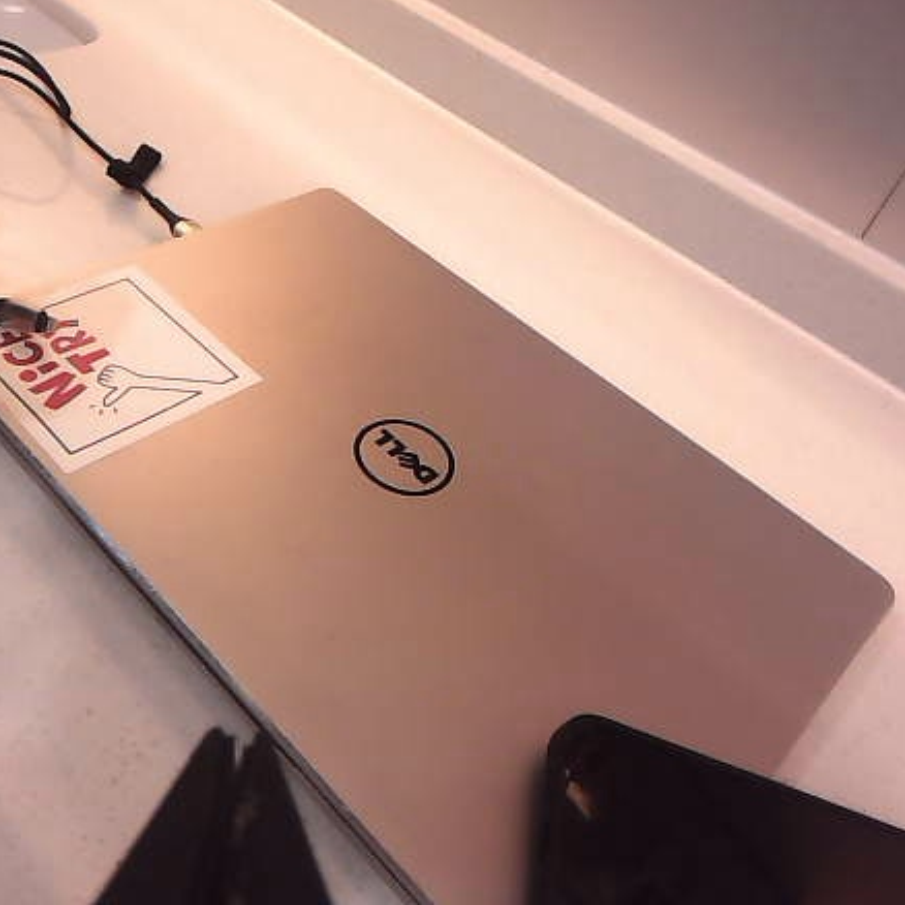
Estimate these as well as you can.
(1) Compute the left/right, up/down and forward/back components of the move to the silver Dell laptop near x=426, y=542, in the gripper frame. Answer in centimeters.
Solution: right 3.9 centimetres, down 13.5 centimetres, forward 19.9 centimetres
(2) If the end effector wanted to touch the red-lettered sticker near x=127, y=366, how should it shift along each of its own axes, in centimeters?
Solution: left 7.7 centimetres, down 10.0 centimetres, forward 26.3 centimetres
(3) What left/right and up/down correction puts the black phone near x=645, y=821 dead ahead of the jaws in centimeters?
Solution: right 9.6 centimetres, down 15.8 centimetres
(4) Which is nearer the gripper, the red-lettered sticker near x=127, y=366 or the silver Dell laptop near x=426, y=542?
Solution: the silver Dell laptop
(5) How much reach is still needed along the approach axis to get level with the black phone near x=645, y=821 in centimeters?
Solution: 10.6 centimetres
